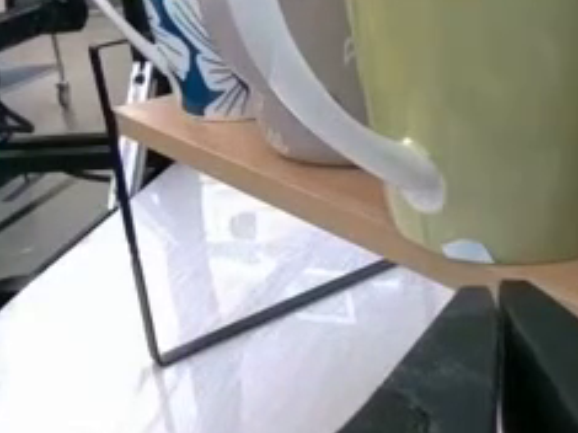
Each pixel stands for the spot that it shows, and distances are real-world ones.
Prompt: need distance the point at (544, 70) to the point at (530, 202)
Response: about 0.034 m

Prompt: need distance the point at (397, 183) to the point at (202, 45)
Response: about 0.167 m

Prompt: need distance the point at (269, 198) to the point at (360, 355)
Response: about 0.176 m

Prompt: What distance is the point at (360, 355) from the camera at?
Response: about 0.433 m

